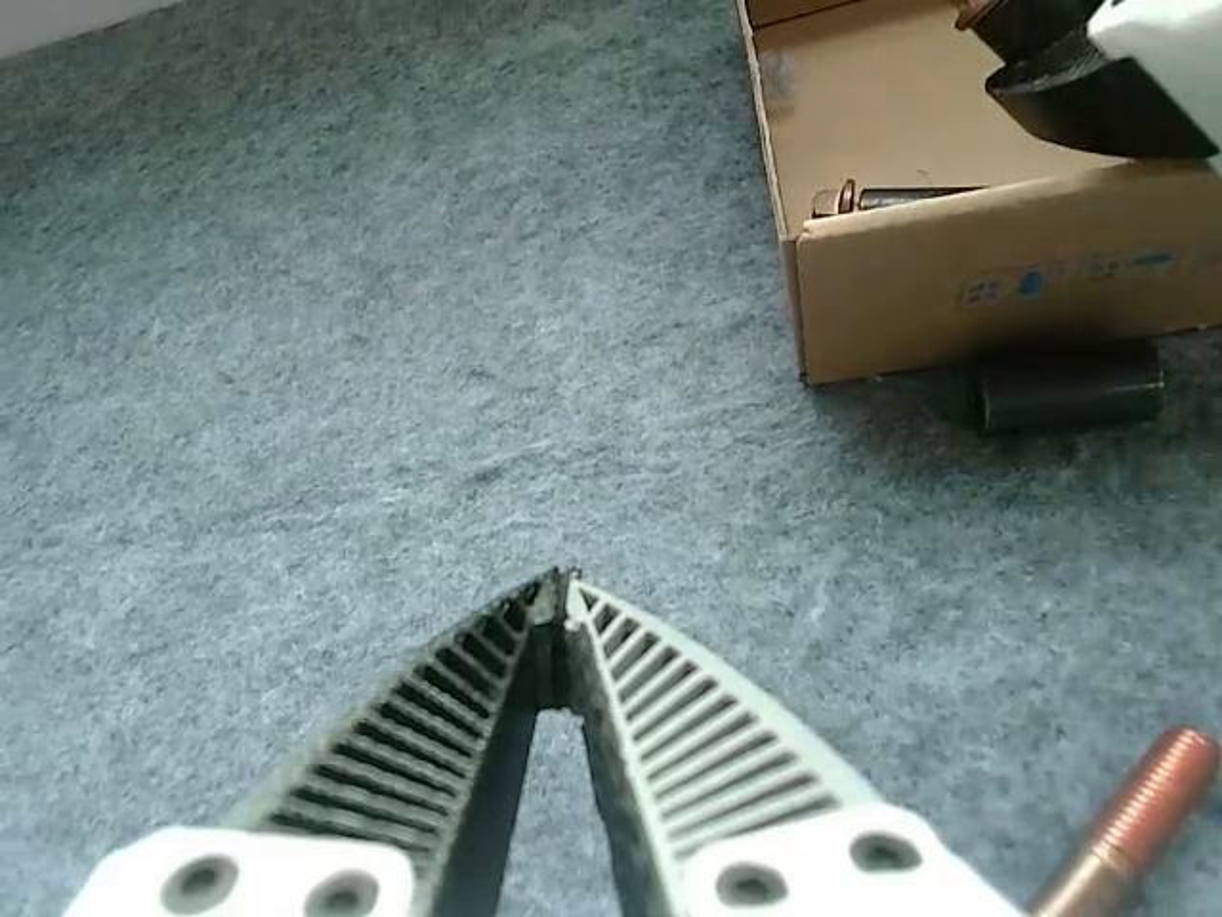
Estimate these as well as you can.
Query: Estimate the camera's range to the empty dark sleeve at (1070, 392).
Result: Around 17.6 centimetres
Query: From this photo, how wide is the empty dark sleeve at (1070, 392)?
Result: Around 1.9 centimetres
